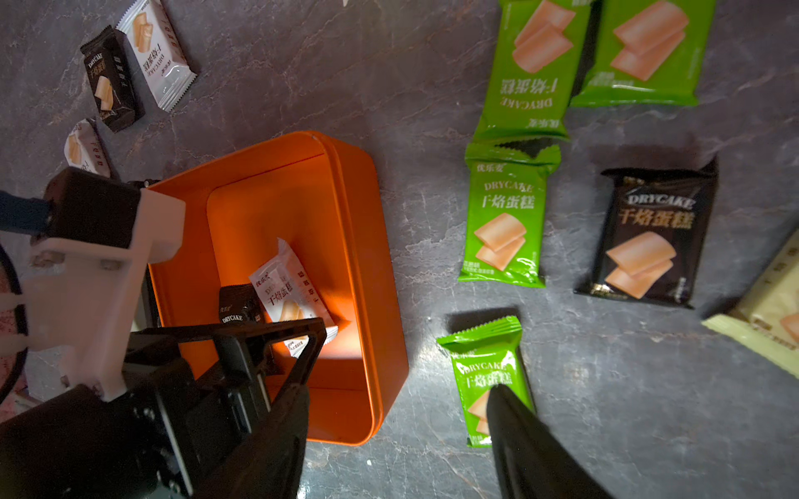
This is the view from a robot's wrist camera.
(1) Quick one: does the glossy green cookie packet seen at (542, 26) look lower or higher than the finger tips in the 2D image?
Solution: Higher
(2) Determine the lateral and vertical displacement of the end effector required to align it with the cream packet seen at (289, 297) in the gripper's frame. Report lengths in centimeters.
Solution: Left 8.9 centimeters / down 5.3 centimeters
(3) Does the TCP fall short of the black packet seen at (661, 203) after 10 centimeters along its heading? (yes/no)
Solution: No
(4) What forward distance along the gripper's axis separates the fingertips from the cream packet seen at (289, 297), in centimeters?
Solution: 12.7 centimeters
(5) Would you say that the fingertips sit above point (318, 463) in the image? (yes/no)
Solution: Yes
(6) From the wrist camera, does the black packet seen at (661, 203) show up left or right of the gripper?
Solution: Right
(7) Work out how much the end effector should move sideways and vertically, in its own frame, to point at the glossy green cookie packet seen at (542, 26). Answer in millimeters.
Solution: Right 78 millimeters / up 118 millimeters
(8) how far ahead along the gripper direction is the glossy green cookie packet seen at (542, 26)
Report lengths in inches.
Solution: 4.8 inches
